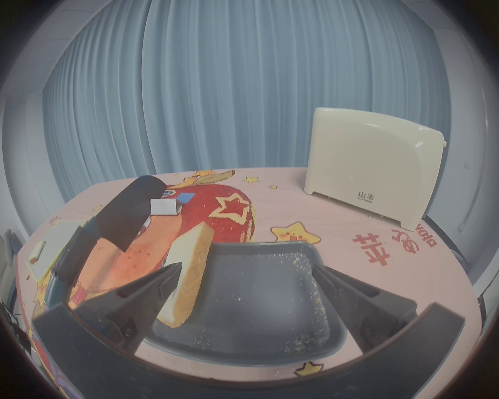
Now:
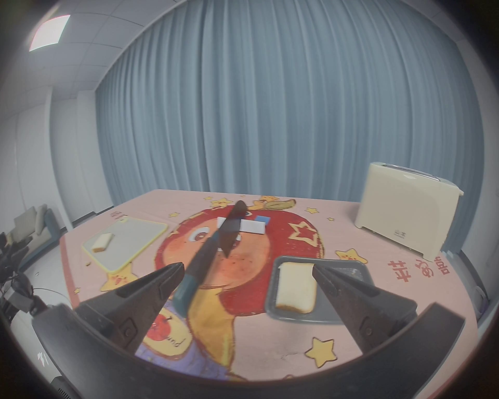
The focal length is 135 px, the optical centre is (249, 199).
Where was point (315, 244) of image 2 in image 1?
[243, 220]
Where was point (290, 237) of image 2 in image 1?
[211, 215]
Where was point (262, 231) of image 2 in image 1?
[175, 211]
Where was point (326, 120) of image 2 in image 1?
[276, 87]
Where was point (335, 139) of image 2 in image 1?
[287, 107]
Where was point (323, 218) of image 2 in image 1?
[264, 186]
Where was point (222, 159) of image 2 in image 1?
[166, 140]
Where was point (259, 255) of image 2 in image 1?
[161, 245]
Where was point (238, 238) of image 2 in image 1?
[146, 224]
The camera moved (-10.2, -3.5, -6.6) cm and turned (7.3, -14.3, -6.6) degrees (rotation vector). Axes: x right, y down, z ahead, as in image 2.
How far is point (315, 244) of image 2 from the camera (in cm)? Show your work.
In image 1: (243, 220)
Lens distortion: too large to triangulate
Estimated depth ≈ 25.3 cm
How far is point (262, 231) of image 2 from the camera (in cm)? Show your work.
In image 1: (175, 211)
Lens distortion: too large to triangulate
Estimated depth ≈ 29.4 cm
